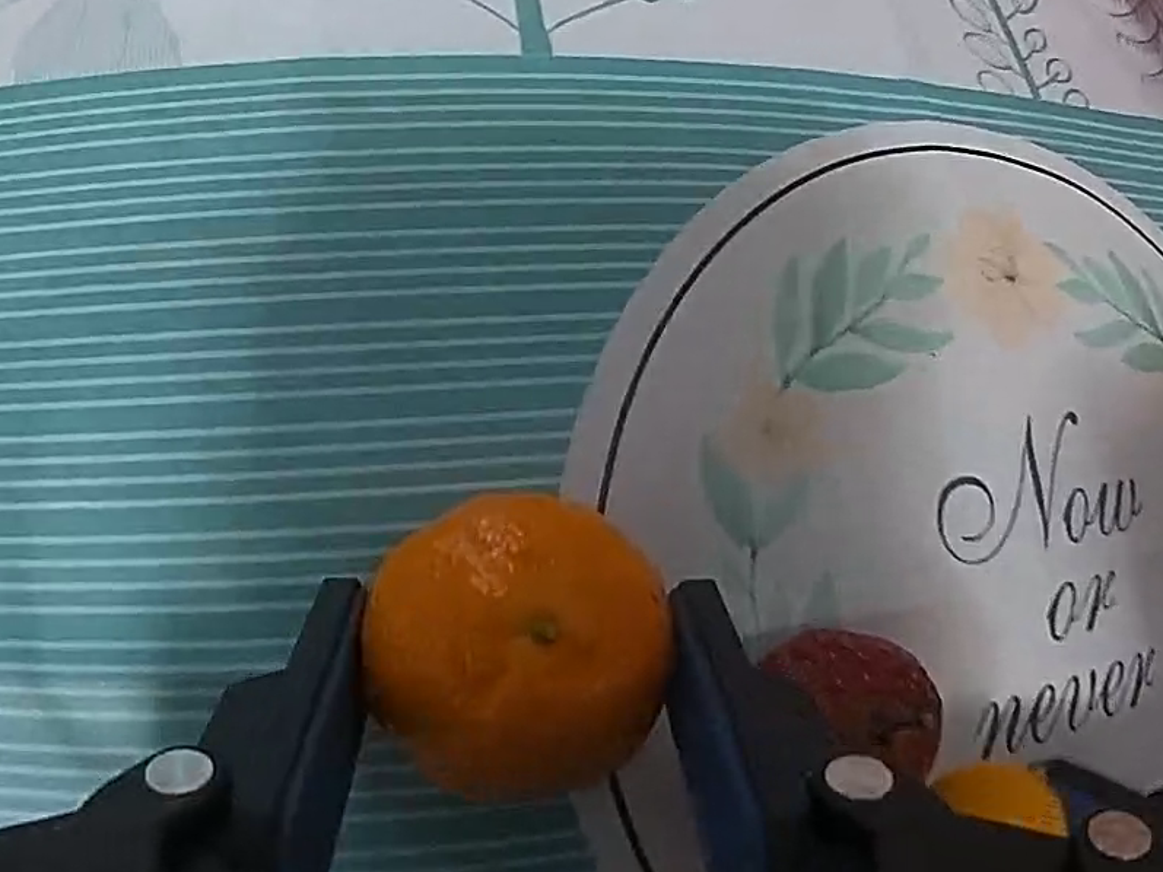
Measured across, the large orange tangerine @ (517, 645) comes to 3.7 cm.
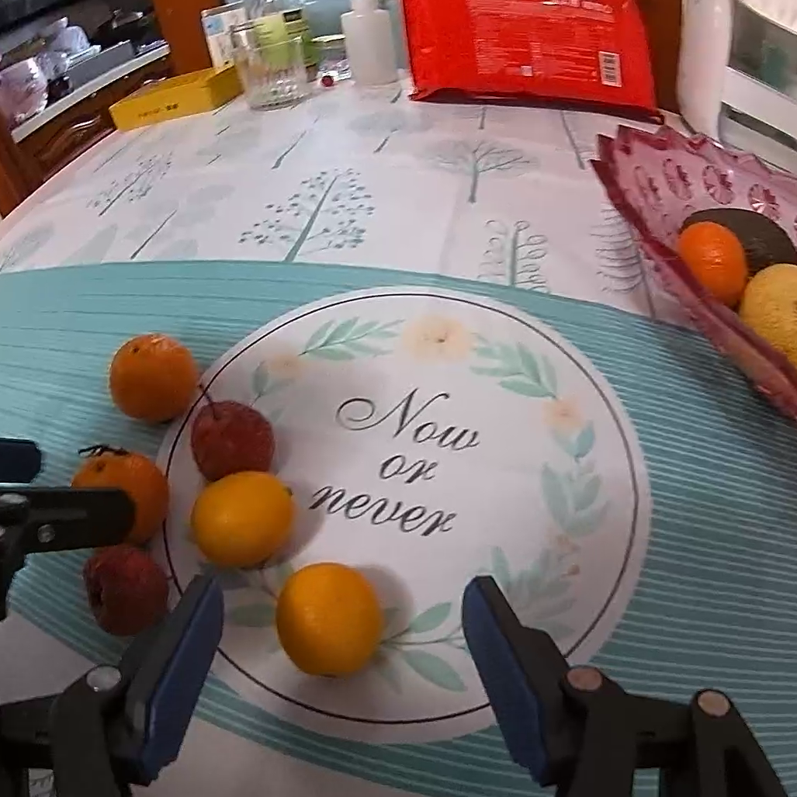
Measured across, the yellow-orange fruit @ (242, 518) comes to 3.6 cm.
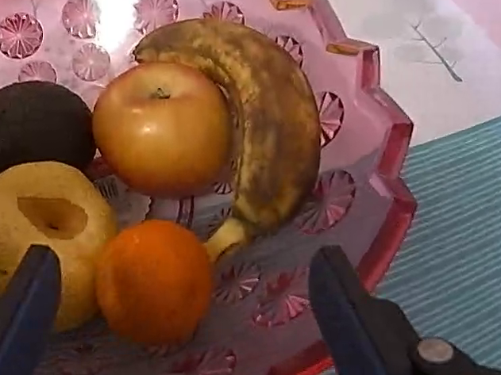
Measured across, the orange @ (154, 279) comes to 4.2 cm.
